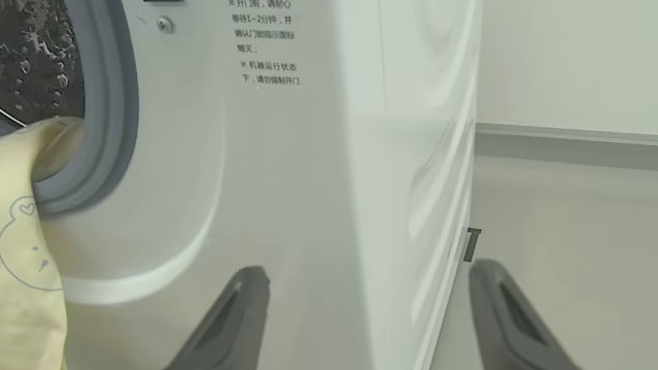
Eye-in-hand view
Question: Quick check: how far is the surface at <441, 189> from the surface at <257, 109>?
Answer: 25.6cm

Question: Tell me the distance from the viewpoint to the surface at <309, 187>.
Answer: 26.2cm

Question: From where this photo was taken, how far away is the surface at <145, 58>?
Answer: 28.2cm

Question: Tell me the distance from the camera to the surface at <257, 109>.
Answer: 24.7cm

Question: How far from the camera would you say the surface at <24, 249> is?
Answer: 38.5cm

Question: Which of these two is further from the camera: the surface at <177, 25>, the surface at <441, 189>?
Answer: the surface at <441, 189>

